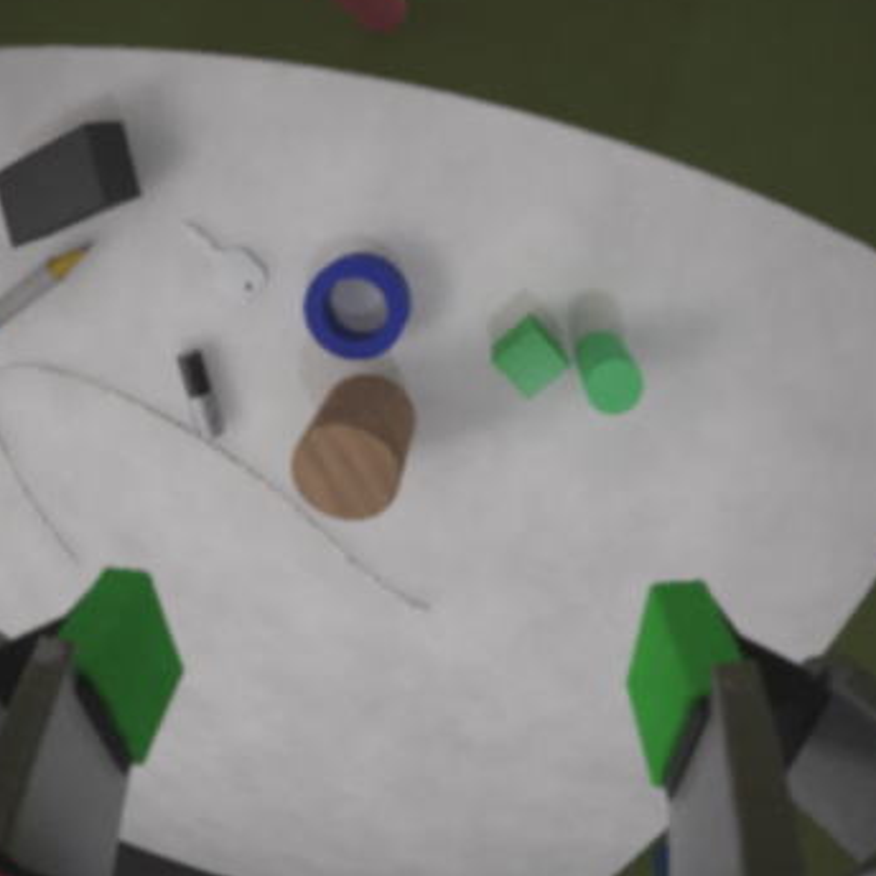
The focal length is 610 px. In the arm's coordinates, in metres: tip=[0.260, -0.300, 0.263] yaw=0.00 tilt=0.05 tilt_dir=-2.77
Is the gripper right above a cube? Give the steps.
Cube: pixel (530, 355)
Where the gripper would land: (464, 291)
Error right in the picture ≈ 0.033 m
Error up in the picture ≈ -0.023 m
Picture right, in the arm's axes = (cos(yaw), sin(yaw)) = (cos(0.00), sin(0.00)) = (1.000, 0.000)
Picture up, in the arm's axes = (-sin(yaw), cos(yaw)) = (0.000, 1.000)
Move = error right * picture right + error up * picture up = 0.033 * (1.000, 0.000) + (-0.023) * (0.000, 1.000) = (0.033, -0.023) m
New position = tip + move = (0.260, -0.300) + (0.033, -0.023) = (0.293, -0.323) m
Distance to move = sqrt(0.033^2 + (-0.023)^2) = 0.040 m
Lined up (within 0.02 m)? 0.040 >= 0.02, so no
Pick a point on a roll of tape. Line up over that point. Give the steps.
Roll of tape: pixel (337, 329)
Where the gripper would land: (464, 291)
Error right in the picture ≈ -0.062 m
Error up in the picture ≈ -0.017 m
Picture right, in the arm's axes = (cos(yaw), sin(yaw)) = (cos(0.00), sin(0.00)) = (1.000, 0.000)
Picture up, in the arm's axes = (-sin(yaw), cos(yaw)) = (0.000, 1.000)
Move = error right * picture right + error up * picture up = -0.062 * (1.000, 0.000) + (-0.017) * (0.000, 1.000) = (-0.062, -0.017) m
New position = tip + move = (0.260, -0.300) + (-0.062, -0.017) = (0.198, -0.317) m
Distance to move = sqrt((-0.062)^2 + (-0.017)^2) = 0.064 m
Lined up already (within 0.02 m)? 0.064 >= 0.02, so no
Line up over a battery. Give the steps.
Battery: pixel (199, 393)
Where the gripper would land: (464, 291)
Error right in the picture ≈ -0.143 m
Error up in the picture ≈ -0.052 m
Picture right, in the arm's axes = (cos(yaw), sin(yaw)) = (cos(0.00), sin(0.00)) = (1.000, 0.000)
Picture up, in the arm's axes = (-sin(yaw), cos(yaw)) = (0.000, 1.000)
Move = error right * picture right + error up * picture up = -0.143 * (1.000, 0.000) + (-0.052) * (0.000, 1.000) = (-0.143, -0.052) m
New position = tip + move = (0.260, -0.300) + (-0.143, -0.052) = (0.117, -0.352) m
Distance to move = sqrt((-0.143)^2 + (-0.052)^2) = 0.152 m
Lined up already (within 0.02 m)? 0.152 >= 0.02, so no
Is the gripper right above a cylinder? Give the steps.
Cylinder: pixel (607, 373)
Where the gripper would land: (464, 291)
Error right in the picture ≈ 0.066 m
Error up in the picture ≈ -0.024 m
Picture right, in the arm's axes = (cos(yaw), sin(yaw)) = (cos(0.00), sin(0.00)) = (1.000, 0.000)
Picture up, in the arm's axes = (-sin(yaw), cos(yaw)) = (0.000, 1.000)
Move = error right * picture right + error up * picture up = 0.066 * (1.000, 0.000) + (-0.024) * (0.000, 1.000) = (0.066, -0.024) m
New position = tip + move = (0.260, -0.300) + (0.066, -0.024) = (0.326, -0.324) m
Distance to move = sqrt(0.066^2 + (-0.024)^2) = 0.070 m
Lined up (within 0.02 m)? 0.070 >= 0.02, so no
